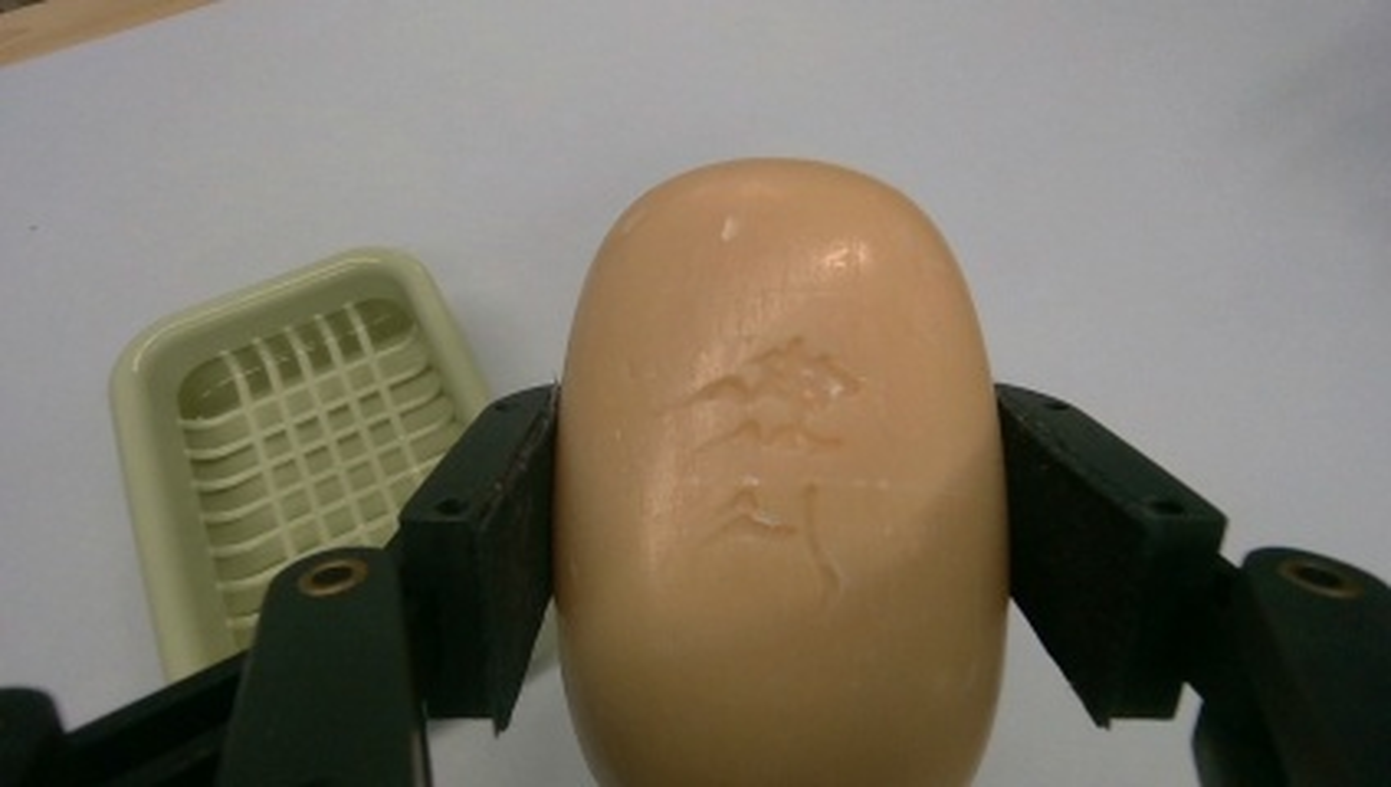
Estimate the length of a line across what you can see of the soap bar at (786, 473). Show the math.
Real size ≈ 5.2 cm
Endpoints: (556, 473), (1002, 473)
Size in the image = 1002 − 556 = 446 px
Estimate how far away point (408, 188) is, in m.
0.255
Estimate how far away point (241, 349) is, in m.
0.199
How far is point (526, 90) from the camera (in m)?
0.280
